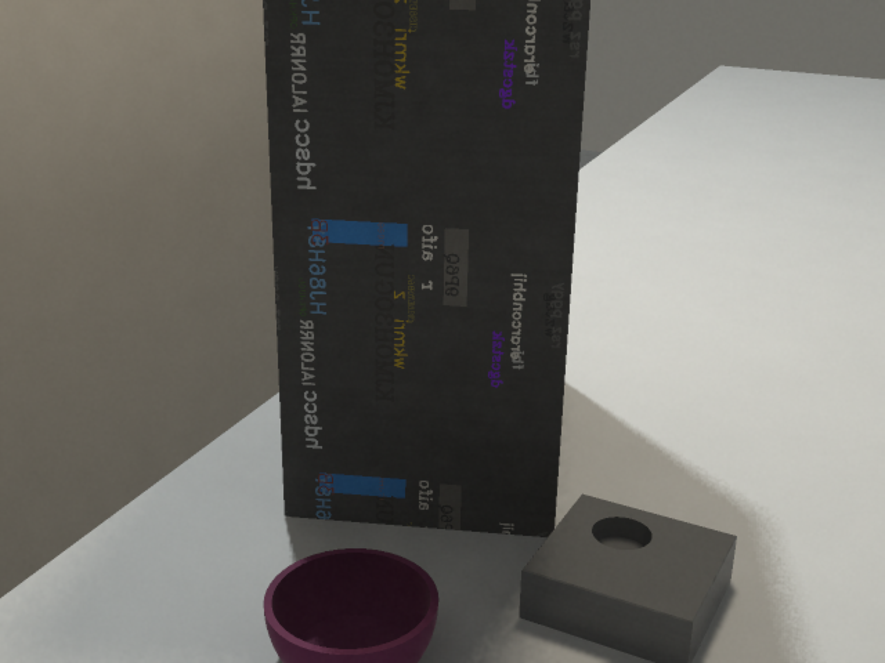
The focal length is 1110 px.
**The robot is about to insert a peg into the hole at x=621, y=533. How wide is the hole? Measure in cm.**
2.3

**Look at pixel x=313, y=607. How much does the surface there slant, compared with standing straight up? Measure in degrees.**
25

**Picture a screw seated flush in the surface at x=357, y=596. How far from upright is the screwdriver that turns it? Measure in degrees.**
65

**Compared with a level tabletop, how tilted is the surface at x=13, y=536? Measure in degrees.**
90

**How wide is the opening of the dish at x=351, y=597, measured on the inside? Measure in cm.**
5.4

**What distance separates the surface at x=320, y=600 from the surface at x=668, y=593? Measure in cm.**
12.3

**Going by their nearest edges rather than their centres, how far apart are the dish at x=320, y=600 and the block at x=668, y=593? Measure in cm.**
3.4

